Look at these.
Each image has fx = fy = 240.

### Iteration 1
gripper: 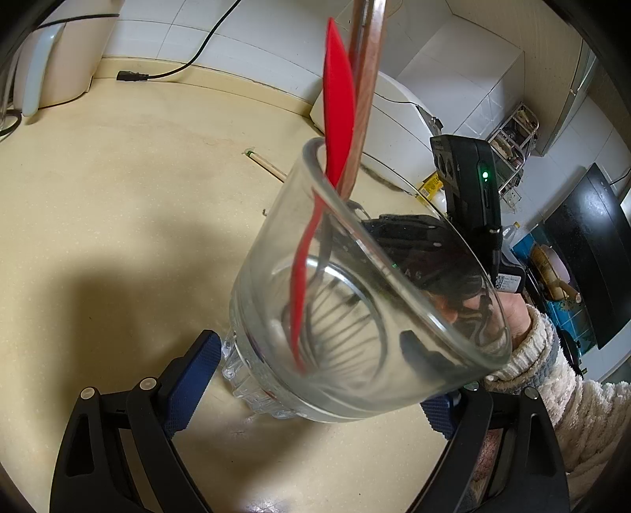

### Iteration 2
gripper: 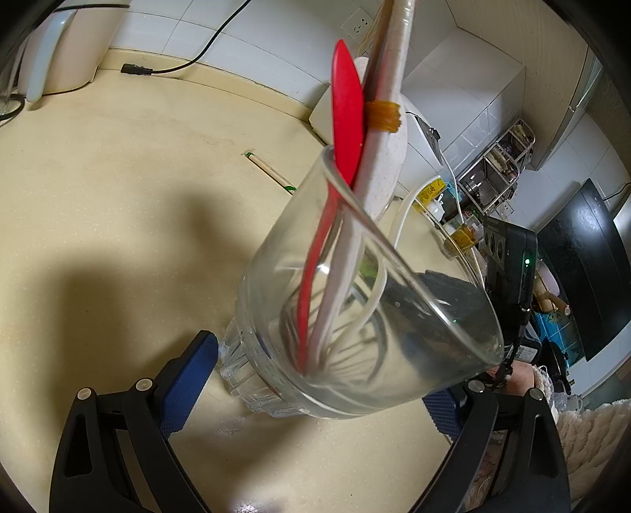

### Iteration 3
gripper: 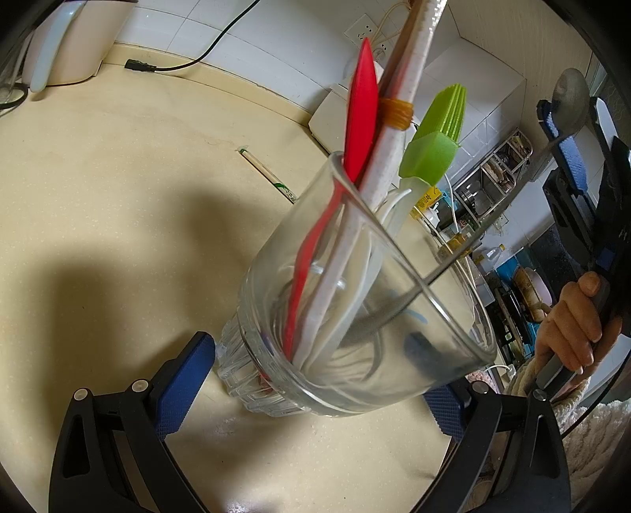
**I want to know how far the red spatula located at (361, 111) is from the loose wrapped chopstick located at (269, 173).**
26.0 cm

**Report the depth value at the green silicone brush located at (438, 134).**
6.9 cm

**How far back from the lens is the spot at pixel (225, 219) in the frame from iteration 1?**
18.3 cm

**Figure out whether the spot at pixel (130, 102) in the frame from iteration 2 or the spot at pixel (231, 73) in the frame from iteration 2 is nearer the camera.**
The spot at pixel (130, 102) in the frame from iteration 2

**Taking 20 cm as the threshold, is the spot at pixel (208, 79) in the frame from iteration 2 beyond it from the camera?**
Yes

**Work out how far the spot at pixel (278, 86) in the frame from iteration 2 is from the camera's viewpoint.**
46.2 cm

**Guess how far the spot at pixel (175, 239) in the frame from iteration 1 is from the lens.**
14.5 cm

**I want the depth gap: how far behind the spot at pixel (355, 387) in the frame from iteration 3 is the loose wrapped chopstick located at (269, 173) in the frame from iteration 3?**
22.2 cm

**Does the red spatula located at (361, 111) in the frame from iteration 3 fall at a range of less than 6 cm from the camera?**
Yes

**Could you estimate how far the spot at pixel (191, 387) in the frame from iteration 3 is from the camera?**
8.2 cm

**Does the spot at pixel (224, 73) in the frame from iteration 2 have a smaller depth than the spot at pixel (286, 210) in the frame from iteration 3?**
No

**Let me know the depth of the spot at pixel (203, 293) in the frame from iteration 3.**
13.6 cm

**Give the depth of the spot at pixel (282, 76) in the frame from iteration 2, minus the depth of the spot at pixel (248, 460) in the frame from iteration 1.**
35.5 cm

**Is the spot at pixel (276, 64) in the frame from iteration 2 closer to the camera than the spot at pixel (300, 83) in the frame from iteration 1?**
Yes

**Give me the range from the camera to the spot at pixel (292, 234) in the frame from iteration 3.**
6.2 cm

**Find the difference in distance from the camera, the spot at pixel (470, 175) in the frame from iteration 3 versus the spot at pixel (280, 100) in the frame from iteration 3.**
26.6 cm

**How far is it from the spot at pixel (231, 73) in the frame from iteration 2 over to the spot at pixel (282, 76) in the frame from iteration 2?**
12.9 cm

